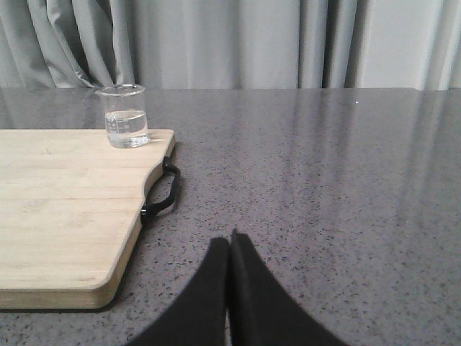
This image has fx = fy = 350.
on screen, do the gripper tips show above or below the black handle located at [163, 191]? below
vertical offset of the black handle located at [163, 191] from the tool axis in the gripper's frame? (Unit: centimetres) 7.1 down
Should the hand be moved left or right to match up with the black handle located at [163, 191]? left
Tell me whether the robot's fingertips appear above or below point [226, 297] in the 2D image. above
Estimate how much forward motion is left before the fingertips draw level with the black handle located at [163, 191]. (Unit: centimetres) 20.9
